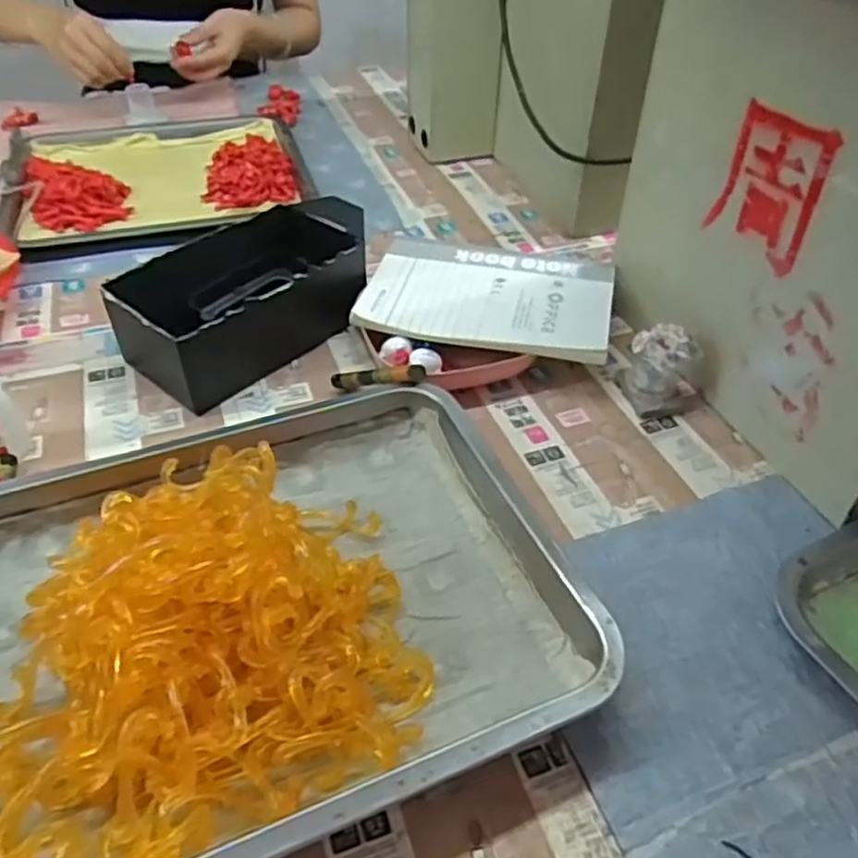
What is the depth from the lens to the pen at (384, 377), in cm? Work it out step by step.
Edge pixels: (331, 383), (426, 373)
Physical span across the line of sight ≈ 7.0 cm
Span in the image = √((426 − 331)² + (383 − 373)²) = 96 px
Focal length ≈ 710 px
Distance from the camera = focal length × physical span / span in the image = 710 × 7.0 / 96 = 51.8 cm
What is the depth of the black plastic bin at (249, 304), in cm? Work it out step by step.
Edge pixels: (120, 352), (364, 230)
Physical span across the line of sight ≈ 21.9 cm
Span in the image = √((364 − 120)² + (352 − 230)²) = 273 px
Distance from the camera = focal length × physical span / span in the image = 710 × 21.9 / 273 = 57.0 cm
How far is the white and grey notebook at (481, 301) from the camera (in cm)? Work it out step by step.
Edge pixels: (368, 281), (611, 316)
Physical span across the line of sight ≈ 20.3 cm
Span in the image = √((611 − 368)² + (316 − 281)²) = 246 px
Distance from the camera = focal length × physical span / span in the image = 710 × 20.3 / 246 = 58.6 cm
